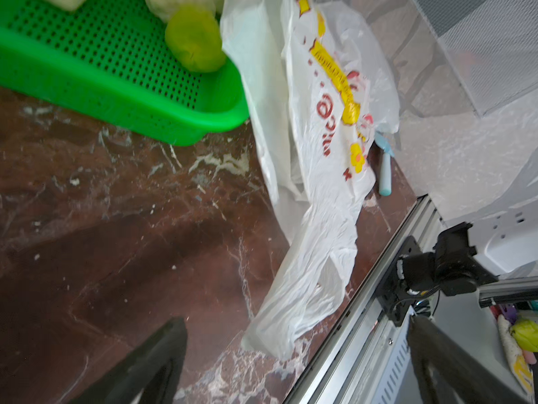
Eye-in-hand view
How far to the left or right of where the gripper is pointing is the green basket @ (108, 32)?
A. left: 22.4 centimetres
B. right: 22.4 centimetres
A
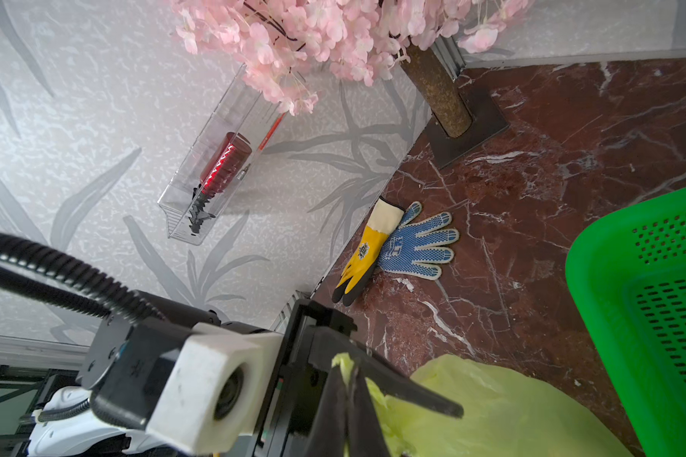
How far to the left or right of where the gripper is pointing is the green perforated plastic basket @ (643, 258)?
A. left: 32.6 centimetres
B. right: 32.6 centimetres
B
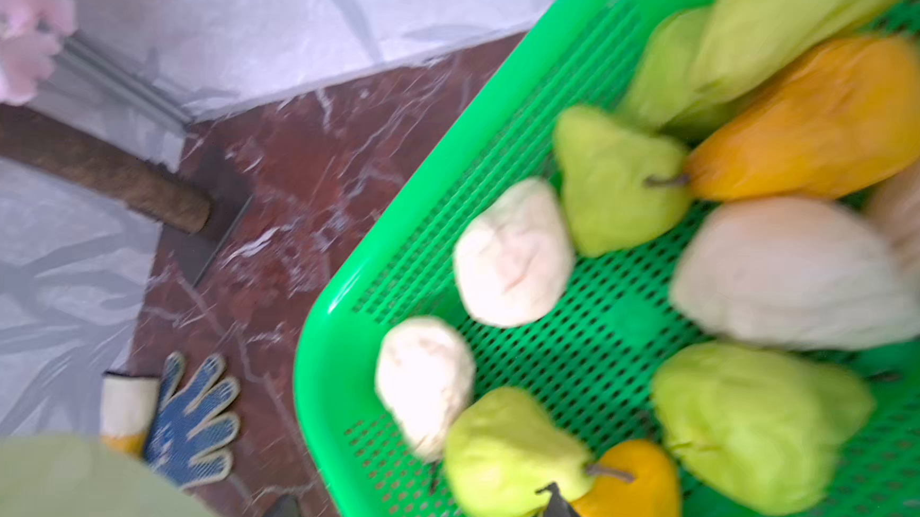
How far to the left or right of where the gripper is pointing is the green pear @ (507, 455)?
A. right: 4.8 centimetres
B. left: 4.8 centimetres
A
